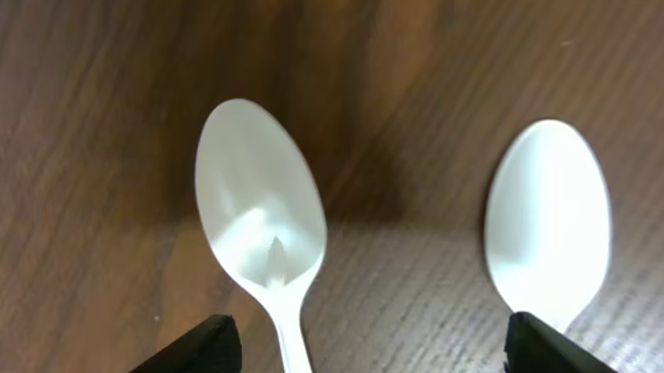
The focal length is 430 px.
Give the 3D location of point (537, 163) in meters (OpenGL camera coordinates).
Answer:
(0.063, 0.007, -0.128)

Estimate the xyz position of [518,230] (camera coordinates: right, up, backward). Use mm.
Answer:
(58, -14, -130)

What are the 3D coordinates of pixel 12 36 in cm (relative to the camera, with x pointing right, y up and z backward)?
(-10.6, 5.0, -15.1)

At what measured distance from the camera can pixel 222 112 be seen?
127 mm

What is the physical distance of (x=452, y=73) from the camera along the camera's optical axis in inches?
5.13

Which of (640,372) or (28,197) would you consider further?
(28,197)

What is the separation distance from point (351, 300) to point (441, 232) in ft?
0.124

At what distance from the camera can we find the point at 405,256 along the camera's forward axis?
5.50 inches

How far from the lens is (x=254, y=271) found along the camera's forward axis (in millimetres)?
135

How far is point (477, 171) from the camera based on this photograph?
0.133 metres

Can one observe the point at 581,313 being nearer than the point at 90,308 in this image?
Yes

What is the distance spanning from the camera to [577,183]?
0.415 feet

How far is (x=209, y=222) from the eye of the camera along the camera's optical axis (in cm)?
13.4

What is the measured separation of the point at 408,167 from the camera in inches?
5.36

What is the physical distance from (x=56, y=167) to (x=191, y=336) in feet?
0.344

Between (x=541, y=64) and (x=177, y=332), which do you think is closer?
(x=541, y=64)

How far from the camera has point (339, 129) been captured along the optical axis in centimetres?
13.8

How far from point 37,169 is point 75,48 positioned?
0.044 m

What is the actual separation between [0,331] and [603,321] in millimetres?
212

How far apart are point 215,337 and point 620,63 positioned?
0.133 meters

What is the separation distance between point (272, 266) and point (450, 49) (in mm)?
86
